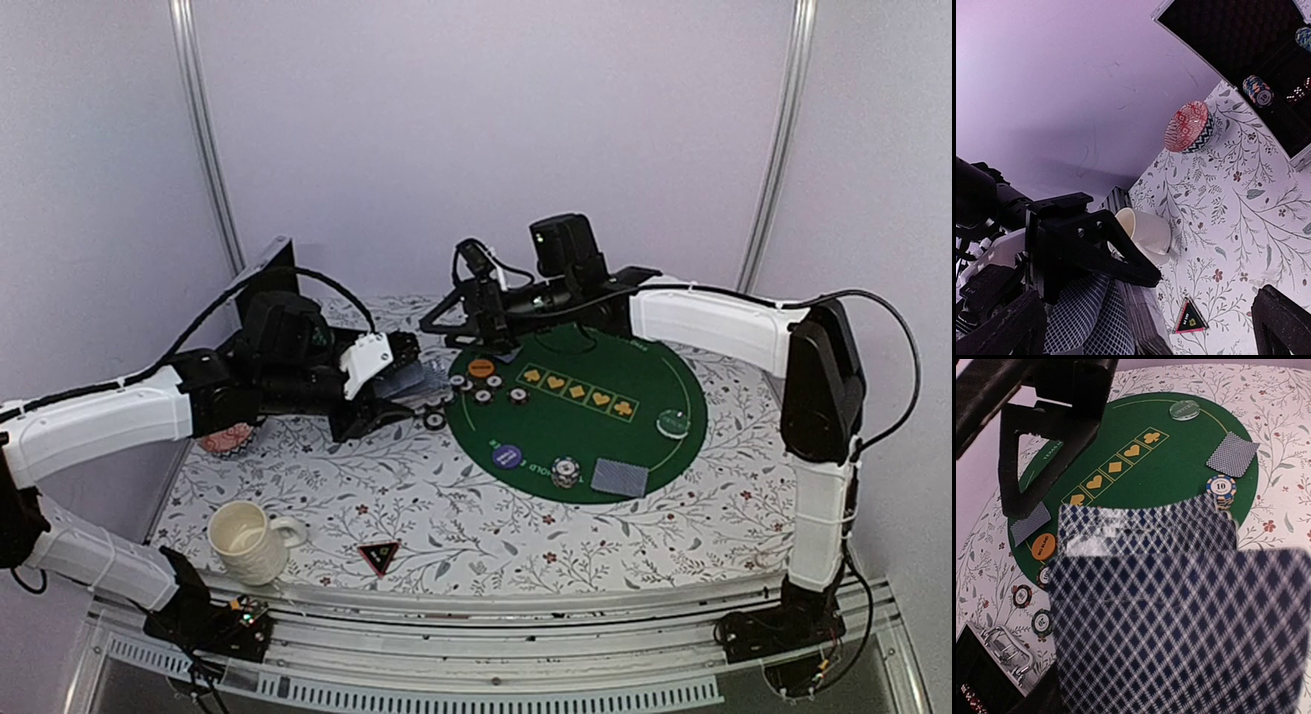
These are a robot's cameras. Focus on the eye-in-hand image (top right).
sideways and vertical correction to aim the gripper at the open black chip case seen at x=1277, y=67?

right 23.4 centimeters, up 10.2 centimeters

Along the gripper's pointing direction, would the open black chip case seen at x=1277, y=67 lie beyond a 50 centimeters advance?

no

